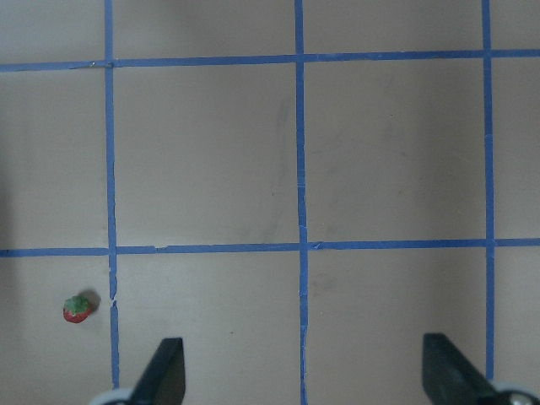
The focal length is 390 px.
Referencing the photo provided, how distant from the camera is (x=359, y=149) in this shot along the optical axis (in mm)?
495

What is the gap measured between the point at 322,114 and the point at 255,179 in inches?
4.65

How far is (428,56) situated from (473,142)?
0.122m

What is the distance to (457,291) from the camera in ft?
1.632

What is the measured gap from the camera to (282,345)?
0.501 m

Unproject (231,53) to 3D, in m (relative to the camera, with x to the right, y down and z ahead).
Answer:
(-0.050, -0.190, 0.495)

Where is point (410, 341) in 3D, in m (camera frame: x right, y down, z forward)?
(0.178, 0.176, 0.500)

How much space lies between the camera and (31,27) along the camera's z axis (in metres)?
0.497

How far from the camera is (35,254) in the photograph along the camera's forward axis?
0.503 metres

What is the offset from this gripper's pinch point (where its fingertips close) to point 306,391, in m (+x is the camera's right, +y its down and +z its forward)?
(0.033, 0.183, 0.342)

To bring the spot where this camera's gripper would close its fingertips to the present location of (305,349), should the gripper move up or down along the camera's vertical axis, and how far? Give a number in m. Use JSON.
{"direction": "down", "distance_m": 0.129}

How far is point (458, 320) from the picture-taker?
498 mm

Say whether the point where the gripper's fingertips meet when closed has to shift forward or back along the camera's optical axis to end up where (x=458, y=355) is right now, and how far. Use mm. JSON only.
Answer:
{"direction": "back", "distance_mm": 34}

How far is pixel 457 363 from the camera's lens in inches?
4.80

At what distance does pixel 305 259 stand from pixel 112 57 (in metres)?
0.355

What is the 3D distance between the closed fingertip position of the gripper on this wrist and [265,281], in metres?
0.342

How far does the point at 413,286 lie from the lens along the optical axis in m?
0.498

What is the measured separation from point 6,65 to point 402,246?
555 millimetres

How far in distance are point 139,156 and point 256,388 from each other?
1.091 ft

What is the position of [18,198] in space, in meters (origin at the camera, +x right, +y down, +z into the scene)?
(-0.324, -0.006, 0.502)

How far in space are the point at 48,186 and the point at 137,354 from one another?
24.5 centimetres

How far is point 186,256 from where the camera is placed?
0.500 metres
